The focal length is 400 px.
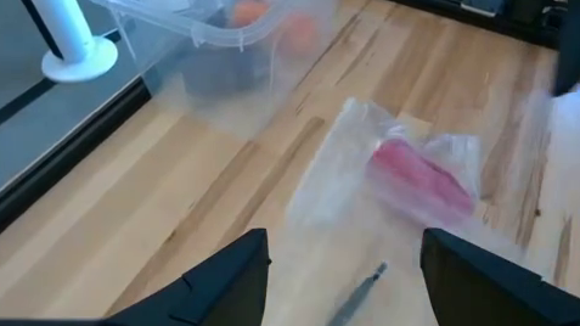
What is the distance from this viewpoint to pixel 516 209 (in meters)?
0.39

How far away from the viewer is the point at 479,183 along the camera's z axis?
406mm

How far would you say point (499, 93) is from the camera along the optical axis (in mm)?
492

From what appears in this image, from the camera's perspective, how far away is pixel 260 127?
0.45m

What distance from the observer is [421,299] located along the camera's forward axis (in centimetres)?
33.0

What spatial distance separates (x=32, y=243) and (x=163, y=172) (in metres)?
0.14

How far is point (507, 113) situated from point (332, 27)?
0.25m

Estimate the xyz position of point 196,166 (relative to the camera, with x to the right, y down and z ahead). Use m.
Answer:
(-0.099, 0.004, 0.421)

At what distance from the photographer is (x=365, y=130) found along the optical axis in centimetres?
45.3

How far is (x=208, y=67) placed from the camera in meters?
0.38

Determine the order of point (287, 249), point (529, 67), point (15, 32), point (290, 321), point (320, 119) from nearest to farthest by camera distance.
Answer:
point (290, 321) < point (287, 249) < point (320, 119) < point (529, 67) < point (15, 32)

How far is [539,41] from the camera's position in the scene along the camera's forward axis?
1.799 feet

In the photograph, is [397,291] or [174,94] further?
[174,94]

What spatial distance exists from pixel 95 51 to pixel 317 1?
162.7 cm

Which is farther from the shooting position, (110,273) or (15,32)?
(15,32)

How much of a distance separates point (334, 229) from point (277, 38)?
7.47 inches

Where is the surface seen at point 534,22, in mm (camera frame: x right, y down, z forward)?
(341, -196, 544)

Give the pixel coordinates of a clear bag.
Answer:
(356, 169)

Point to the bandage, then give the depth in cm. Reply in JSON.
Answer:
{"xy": [422, 179], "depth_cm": 39.9}
